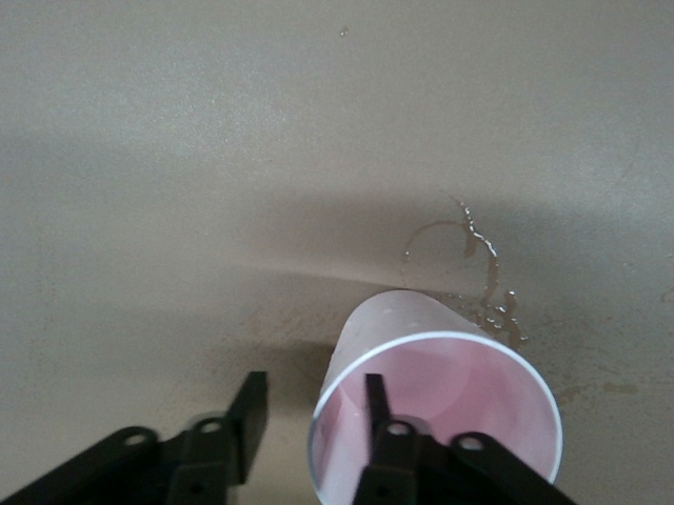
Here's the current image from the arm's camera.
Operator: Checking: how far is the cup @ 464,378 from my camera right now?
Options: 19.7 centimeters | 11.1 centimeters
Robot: 19.7 centimeters
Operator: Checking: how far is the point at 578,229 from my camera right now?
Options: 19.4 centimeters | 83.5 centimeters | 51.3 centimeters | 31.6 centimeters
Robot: 19.4 centimeters
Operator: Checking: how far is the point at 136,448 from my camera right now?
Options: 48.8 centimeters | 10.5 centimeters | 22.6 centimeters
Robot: 10.5 centimeters
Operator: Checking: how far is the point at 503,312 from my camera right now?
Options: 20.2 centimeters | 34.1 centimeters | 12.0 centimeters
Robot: 20.2 centimeters
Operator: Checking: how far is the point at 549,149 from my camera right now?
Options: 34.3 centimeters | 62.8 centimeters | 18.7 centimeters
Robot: 18.7 centimeters
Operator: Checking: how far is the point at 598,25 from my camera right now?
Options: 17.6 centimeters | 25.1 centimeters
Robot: 17.6 centimeters
